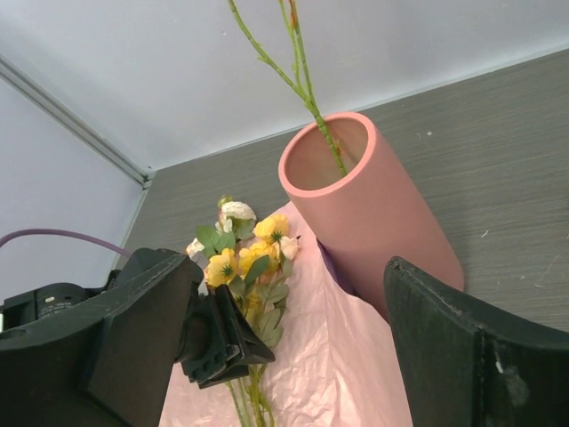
> For the point at 297,149 and the point at 437,403, which is farther from the camera?
the point at 297,149
> Is the point at 40,366 farther from the camera than the point at 373,238?
no
> What's the camera's distance to the point at 513,103?
57.1 centimetres
> Depth comparison between the point at 348,213 and the point at 514,358: which is farther?
the point at 348,213
> Find the distance between the point at 373,238 and the point at 514,358.
26.1 centimetres
